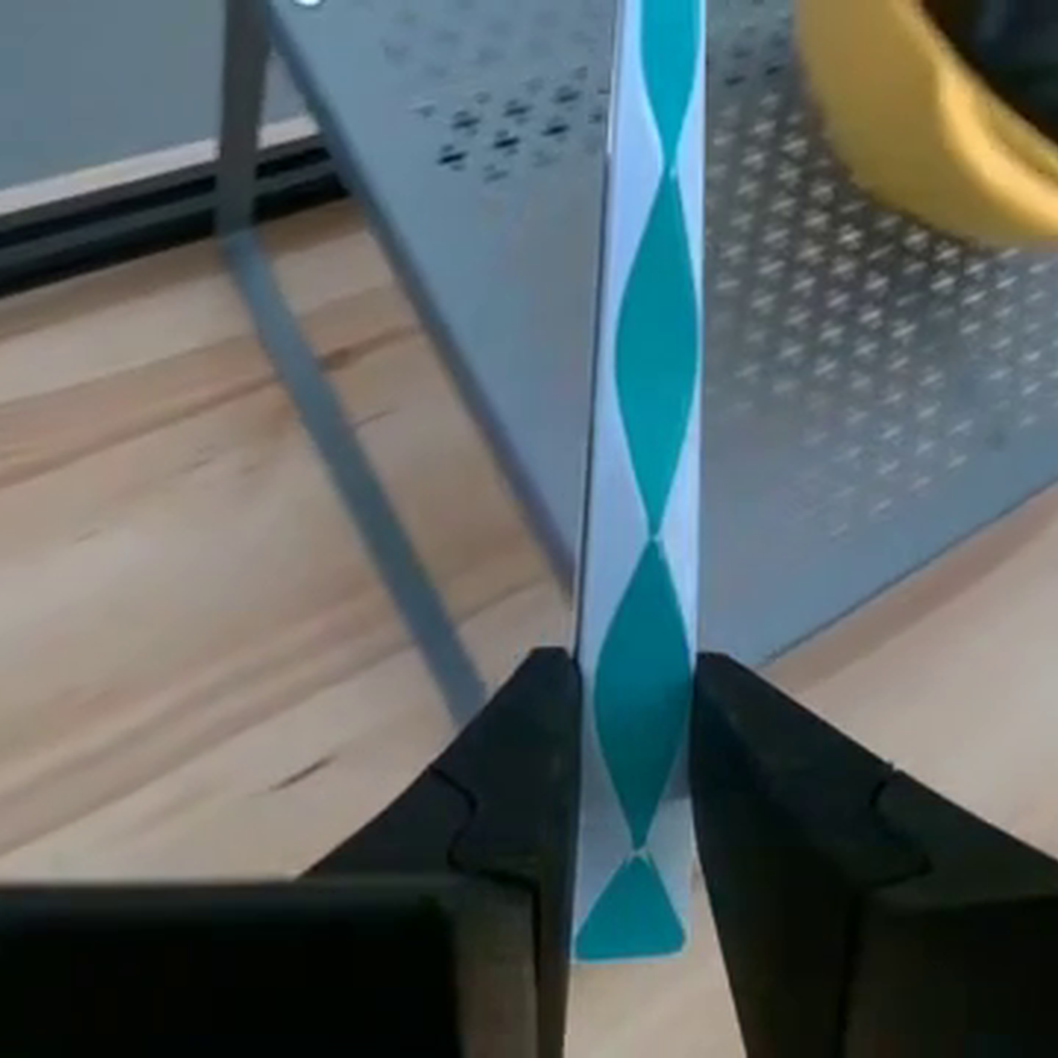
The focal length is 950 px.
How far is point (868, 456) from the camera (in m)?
0.254
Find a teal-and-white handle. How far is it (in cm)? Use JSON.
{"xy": [636, 642], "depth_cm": 9.9}
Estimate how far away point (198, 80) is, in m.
0.368
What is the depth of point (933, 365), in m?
0.270
